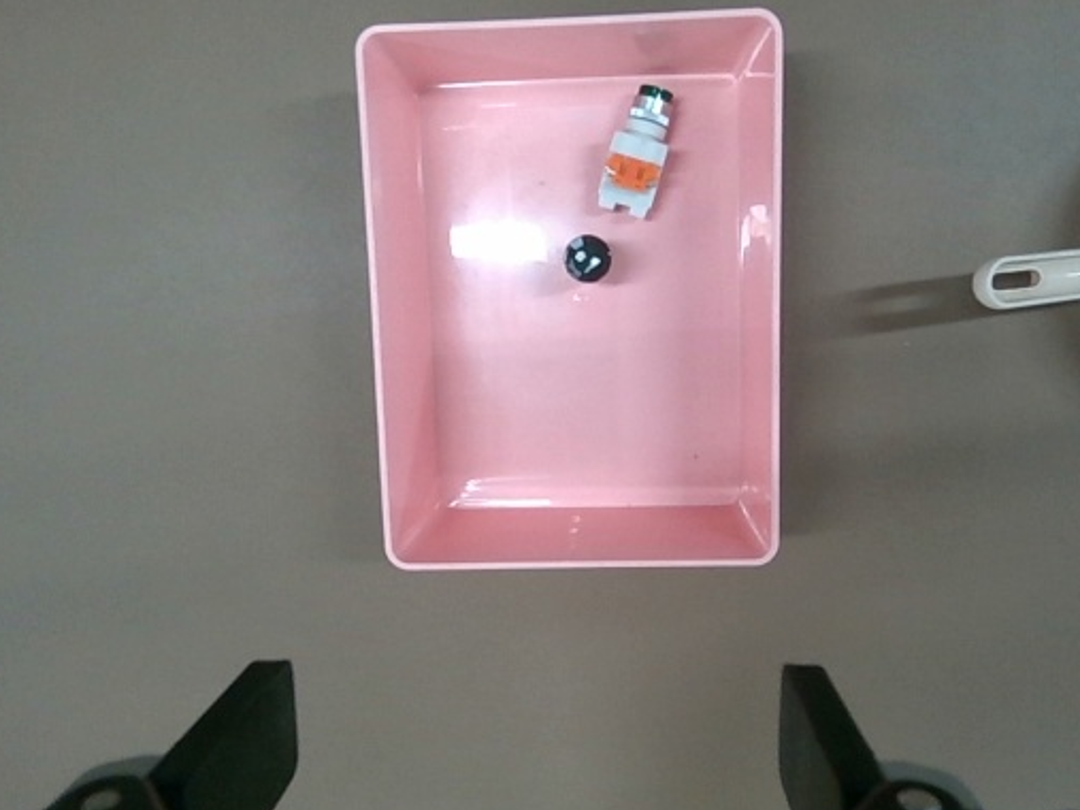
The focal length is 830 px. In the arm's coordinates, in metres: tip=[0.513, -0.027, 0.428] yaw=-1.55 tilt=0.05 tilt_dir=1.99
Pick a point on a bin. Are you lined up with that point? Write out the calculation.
Bin: pixel (382, 305)
Where the gripper would land: (602, 424)
Gap right in the picture ≈ -0.131 m
Gap up in the picture ≈ 0.086 m
Picture right, in the arm's axes = (cos(yaw), sin(yaw)) = (cos(-1.55), sin(-1.55)) = (0.021, -1.000)
Picture up, in the arm's axes = (-sin(yaw), cos(yaw)) = (1.000, 0.021)
Move = gap right × picture right + gap up × picture up = -0.131 × (0.021, -1.000) + 0.086 × (1.000, 0.021) = (0.083, 0.133) m
Goal = tip + move = (0.513, -0.027) + (0.083, 0.133) = (0.596, 0.106) m
Length of the move = √(0.083² + 0.133²) = 0.157 m
Lined up (within 0.02 m)? 0.157 ≥ 0.02, so no
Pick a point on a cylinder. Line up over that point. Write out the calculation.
Cylinder: pixel (586, 261)
Where the gripper would land: (602, 424)
Gap right in the picture ≈ -0.008 m
Gap up in the picture ≈ 0.114 m
Picture right, in the arm's axes = (cos(yaw), sin(yaw)) = (cos(-1.55), sin(-1.55)) = (0.021, -1.000)
Picture up, in the arm's axes = (-sin(yaw), cos(yaw)) = (1.000, 0.021)
Move = gap right × picture right + gap up × picture up = -0.008 × (0.021, -1.000) + 0.114 × (1.000, 0.021) = (0.114, 0.010) m
Goal = tip + move = (0.513, -0.027) + (0.114, 0.010) = (0.627, -0.017) m
Length of the move = √(0.114² + 0.010²) = 0.114 m
Lined up to begin with (within 0.02 m)? 0.114 ≥ 0.02, so no
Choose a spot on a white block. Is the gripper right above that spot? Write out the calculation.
White block: pixel (637, 150)
Where the gripper would land: (602, 424)
Gap right in the picture ≈ 0.027 m
Gap up in the picture ≈ 0.183 m
Picture right, in the arm's axes = (cos(yaw), sin(yaw)) = (cos(-1.55), sin(-1.55)) = (0.021, -1.000)
Picture up, in the arm's axes = (-sin(yaw), cos(yaw)) = (1.000, 0.021)
Move = gap right × picture right + gap up × picture up = 0.027 × (0.021, -1.000) + 0.183 × (1.000, 0.021) = (0.184, -0.023) m
Goal = tip + move = (0.513, -0.027) + (0.184, -0.023) = (0.697, -0.050) m
Length of the move = √(0.184² + (-0.023)²) = 0.185 m
Lined up (within 0.02 m)? 0.185 ≥ 0.02, so no
